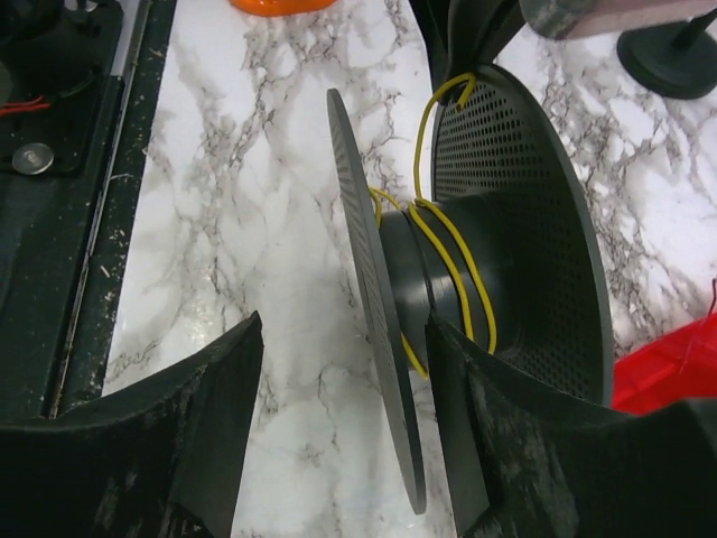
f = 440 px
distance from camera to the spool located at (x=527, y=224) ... 17 cm
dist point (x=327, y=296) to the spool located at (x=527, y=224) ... 19 cm
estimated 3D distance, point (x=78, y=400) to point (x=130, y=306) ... 7 cm
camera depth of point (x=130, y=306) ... 32 cm
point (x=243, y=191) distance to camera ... 36 cm
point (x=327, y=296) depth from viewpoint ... 33 cm
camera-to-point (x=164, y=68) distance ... 40 cm
